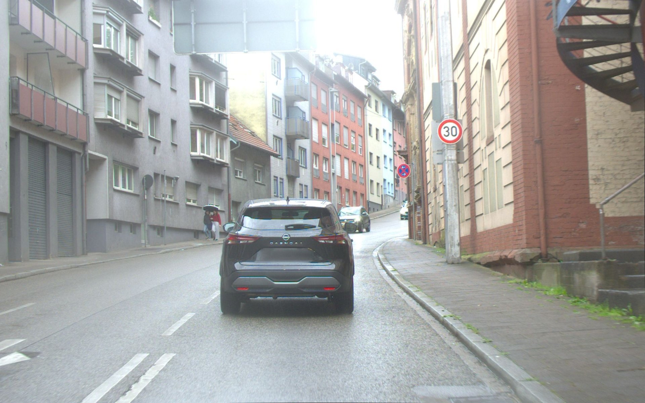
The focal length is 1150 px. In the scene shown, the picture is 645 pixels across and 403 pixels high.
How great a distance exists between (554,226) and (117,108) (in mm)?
28349

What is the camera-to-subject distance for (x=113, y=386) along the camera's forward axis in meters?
10.0

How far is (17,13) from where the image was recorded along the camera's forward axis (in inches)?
1351

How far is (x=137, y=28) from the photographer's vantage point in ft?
156

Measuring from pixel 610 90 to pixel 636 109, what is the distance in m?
0.54

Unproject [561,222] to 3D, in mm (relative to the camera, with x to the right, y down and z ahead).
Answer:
(4105, 427, 19577)

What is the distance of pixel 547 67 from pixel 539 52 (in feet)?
0.98

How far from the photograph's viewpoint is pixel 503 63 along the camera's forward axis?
23.1 m

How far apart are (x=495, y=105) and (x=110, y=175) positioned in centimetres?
2471

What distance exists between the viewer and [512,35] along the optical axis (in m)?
21.8

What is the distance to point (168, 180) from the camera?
54.2 meters

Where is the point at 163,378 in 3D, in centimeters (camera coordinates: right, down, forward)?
(-142, 164, 1044)

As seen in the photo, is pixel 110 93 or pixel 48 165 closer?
pixel 48 165

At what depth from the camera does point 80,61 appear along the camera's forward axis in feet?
133

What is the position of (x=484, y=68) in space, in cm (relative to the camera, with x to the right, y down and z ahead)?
(376, -295, 2644)

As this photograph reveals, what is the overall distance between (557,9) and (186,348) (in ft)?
33.6

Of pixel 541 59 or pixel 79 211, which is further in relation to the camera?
pixel 79 211

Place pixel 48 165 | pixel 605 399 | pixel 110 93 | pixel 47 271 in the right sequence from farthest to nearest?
pixel 110 93
pixel 48 165
pixel 47 271
pixel 605 399

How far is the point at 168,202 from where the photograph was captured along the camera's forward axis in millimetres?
53643

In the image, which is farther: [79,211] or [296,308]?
[79,211]

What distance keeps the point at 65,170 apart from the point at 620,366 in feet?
103

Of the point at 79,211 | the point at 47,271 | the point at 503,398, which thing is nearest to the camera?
the point at 503,398

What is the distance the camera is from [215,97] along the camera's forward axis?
6132cm
